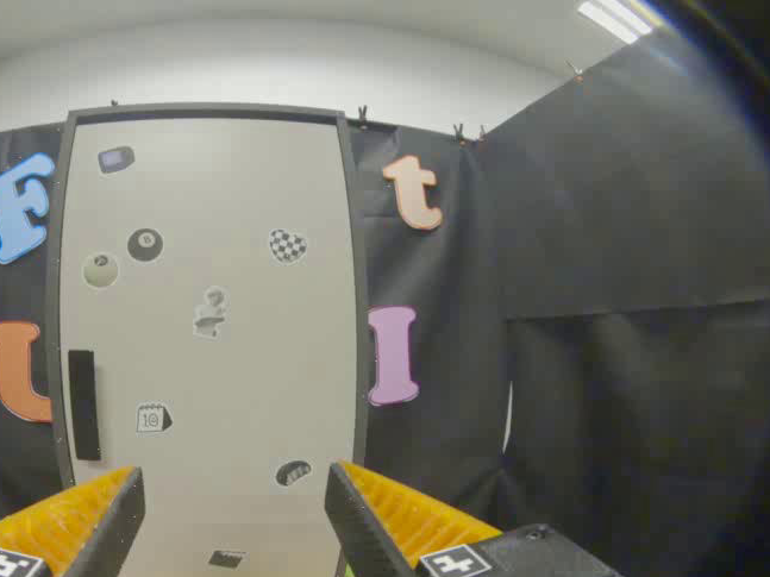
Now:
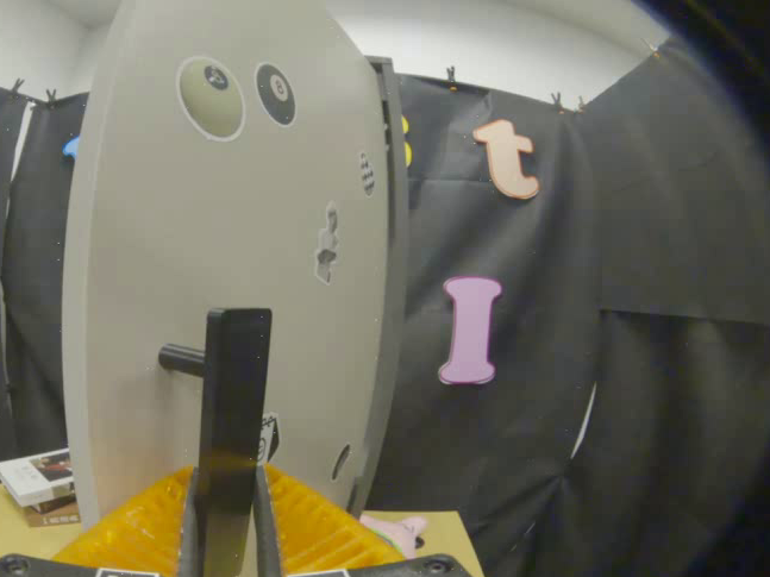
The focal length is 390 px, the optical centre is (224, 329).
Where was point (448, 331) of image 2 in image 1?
[373, 357]
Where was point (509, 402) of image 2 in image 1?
[437, 412]
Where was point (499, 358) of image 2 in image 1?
[420, 376]
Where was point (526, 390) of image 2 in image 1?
[450, 400]
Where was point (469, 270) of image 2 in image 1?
[386, 300]
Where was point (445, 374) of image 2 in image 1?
[375, 396]
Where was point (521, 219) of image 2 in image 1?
[428, 248]
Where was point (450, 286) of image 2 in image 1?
[371, 317]
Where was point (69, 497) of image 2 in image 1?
hidden
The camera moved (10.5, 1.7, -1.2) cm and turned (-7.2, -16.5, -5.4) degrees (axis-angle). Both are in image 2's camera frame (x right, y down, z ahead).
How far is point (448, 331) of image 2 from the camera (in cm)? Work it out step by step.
Match in image 1: (373, 357)
Lens distortion: too large to triangulate
Depth by eye: about 91.7 cm
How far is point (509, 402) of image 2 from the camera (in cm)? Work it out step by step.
Match in image 1: (437, 412)
Lens distortion: too large to triangulate
Depth by eye: about 86.3 cm
